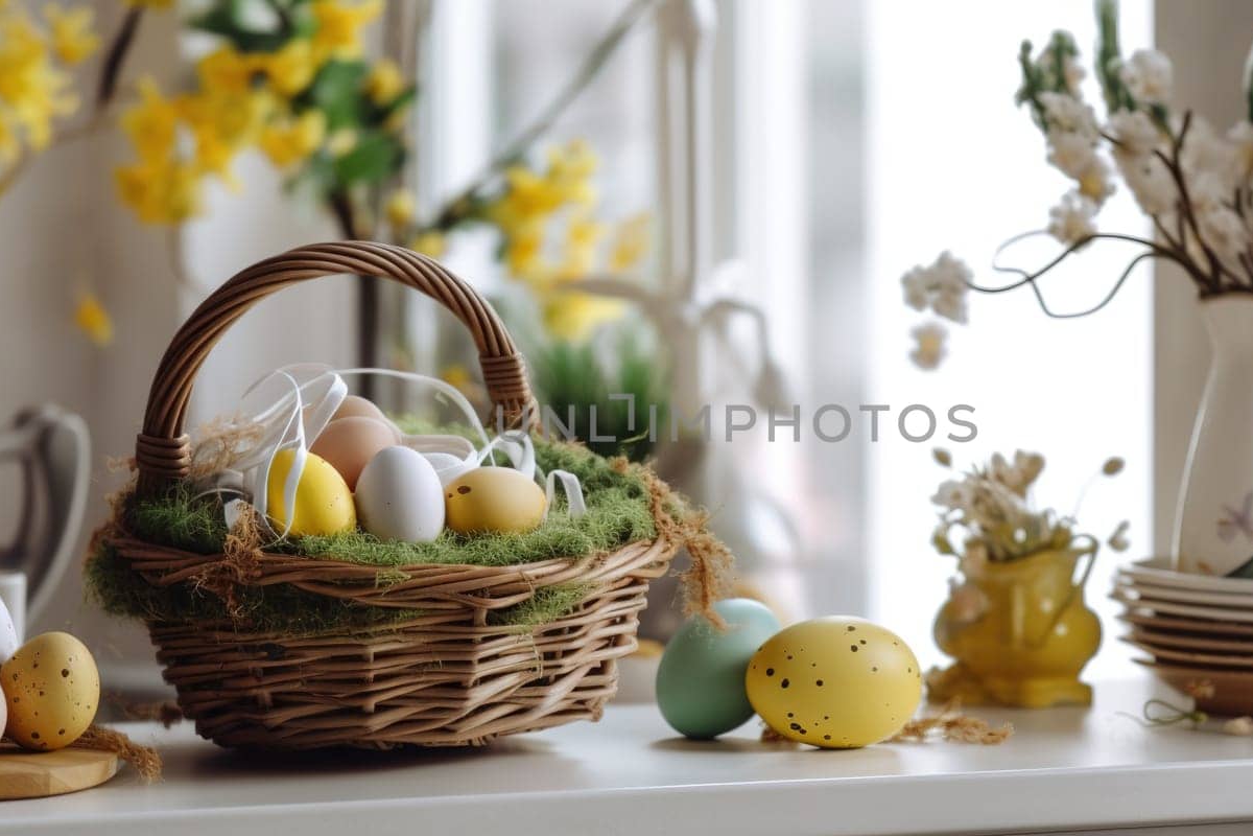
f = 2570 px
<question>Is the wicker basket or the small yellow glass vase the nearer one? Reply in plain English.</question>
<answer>The wicker basket, I think.</answer>
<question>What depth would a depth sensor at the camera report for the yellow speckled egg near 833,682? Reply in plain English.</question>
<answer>Maybe 104.7 cm.</answer>
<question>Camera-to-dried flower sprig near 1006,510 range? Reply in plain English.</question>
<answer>Around 120.1 cm.</answer>
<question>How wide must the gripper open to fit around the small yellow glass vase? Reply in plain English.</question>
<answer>Approximately 8.3 cm.</answer>
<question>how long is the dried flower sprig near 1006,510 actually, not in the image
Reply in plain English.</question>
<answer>I'd say 9.2 cm.</answer>
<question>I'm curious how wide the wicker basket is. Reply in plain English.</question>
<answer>Approximately 20.3 cm.</answer>
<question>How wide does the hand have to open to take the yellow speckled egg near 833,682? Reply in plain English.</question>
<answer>7.2 cm wide.</answer>
